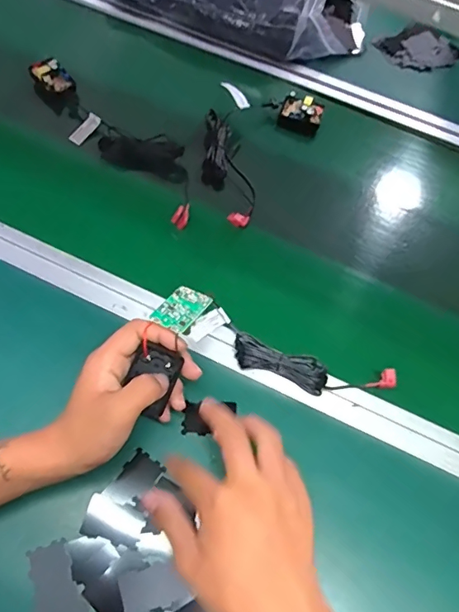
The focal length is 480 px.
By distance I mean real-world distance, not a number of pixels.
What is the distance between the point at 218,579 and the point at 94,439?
13.4 centimetres

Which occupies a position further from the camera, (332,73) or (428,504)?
(332,73)

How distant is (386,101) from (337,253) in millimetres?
298

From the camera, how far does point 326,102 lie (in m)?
0.725

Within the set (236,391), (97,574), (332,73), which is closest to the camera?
(97,574)

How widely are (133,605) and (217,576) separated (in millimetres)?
119

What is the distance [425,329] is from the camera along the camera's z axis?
0.555 metres

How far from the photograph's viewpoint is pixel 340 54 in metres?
0.745

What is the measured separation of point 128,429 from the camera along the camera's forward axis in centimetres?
38.1

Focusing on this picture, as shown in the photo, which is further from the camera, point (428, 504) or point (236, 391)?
point (236, 391)

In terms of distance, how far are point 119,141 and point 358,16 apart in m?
0.482

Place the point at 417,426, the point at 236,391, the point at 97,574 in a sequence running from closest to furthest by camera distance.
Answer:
the point at 97,574
the point at 417,426
the point at 236,391

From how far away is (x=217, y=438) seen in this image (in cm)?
38.4

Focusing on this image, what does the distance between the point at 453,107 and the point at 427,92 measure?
4.7 cm

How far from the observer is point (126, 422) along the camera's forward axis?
37.8cm

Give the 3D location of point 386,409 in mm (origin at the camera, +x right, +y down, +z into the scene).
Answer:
(164, 108, 503)

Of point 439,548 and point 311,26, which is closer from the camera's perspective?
point 439,548

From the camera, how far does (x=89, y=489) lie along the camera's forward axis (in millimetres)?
430

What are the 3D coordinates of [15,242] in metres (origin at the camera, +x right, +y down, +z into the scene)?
(-0.245, -0.073, 0.551)

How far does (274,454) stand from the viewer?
36.8cm

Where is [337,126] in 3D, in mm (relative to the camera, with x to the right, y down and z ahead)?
(164, -272, 736)

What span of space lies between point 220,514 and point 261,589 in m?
0.053

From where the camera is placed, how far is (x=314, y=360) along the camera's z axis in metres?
0.494
